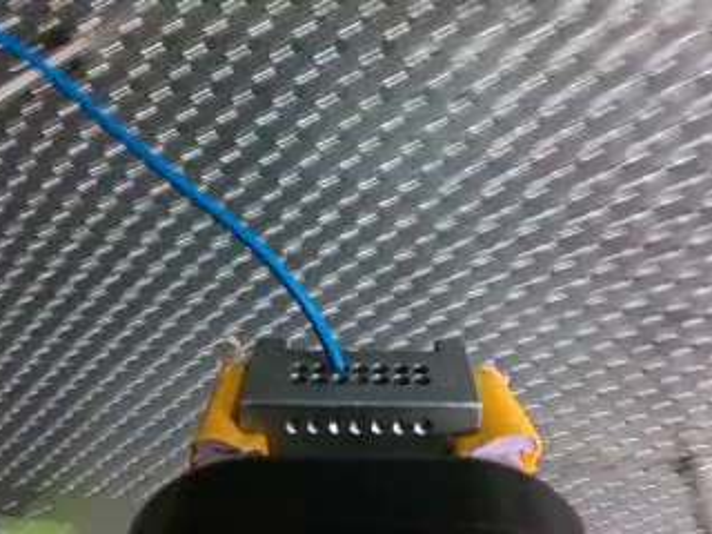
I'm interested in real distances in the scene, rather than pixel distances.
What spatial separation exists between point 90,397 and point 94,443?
1.96 inches

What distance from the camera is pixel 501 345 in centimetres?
37.5

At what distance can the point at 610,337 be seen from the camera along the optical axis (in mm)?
361

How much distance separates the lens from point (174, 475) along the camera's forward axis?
1.580ft

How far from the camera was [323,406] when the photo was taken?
0.116 meters

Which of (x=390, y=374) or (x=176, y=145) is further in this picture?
(x=176, y=145)

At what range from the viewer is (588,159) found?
0.308 metres

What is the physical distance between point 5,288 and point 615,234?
0.346 meters

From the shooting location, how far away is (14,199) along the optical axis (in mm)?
367

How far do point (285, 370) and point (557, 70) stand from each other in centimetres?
21.7

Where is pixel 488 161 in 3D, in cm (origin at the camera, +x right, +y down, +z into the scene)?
(6.2, -4.9, 31.6)

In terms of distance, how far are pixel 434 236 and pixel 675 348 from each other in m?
0.143

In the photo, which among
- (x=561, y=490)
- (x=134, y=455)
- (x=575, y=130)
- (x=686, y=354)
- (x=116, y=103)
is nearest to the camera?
(x=575, y=130)

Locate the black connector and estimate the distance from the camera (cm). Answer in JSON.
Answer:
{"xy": [361, 390], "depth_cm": 11.9}

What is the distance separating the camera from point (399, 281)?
36.0 cm

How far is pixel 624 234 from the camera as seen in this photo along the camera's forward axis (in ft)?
1.067

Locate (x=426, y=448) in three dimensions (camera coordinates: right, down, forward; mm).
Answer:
(13, 33, 121)

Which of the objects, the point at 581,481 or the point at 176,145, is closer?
the point at 176,145
